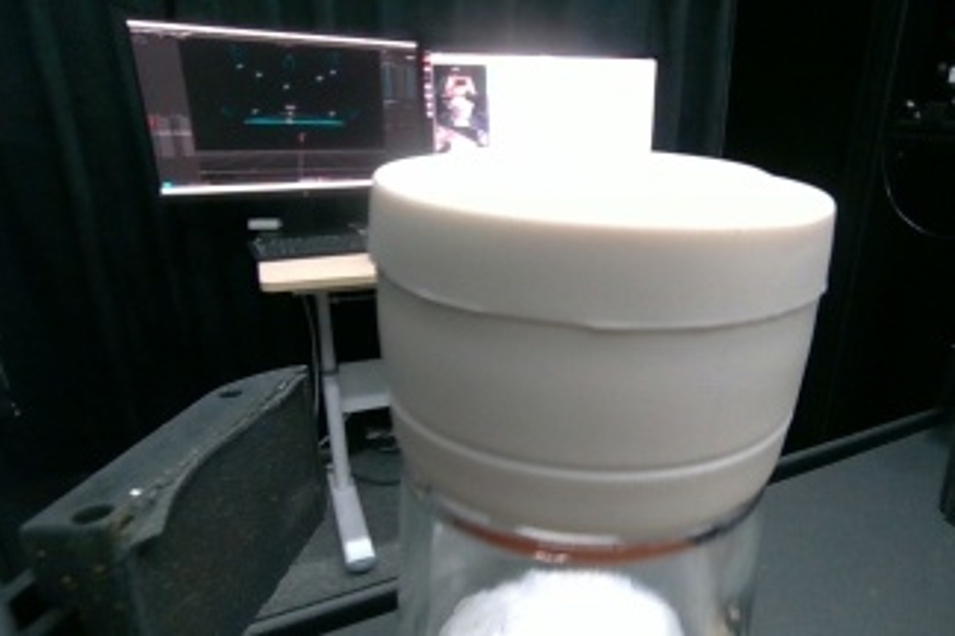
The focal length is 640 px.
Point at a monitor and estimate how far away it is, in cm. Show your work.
Location: (281, 110)
Edges: (145, 108), (422, 108)
Size in the image = 422 - 145 = 277 px
True size ≈ 74.0 cm
Depth = focal length * true size / size in the image = 640 * 74.0 / 277 = 171.0 cm
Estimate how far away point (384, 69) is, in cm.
191.5
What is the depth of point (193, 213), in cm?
186.2
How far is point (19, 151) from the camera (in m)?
1.685
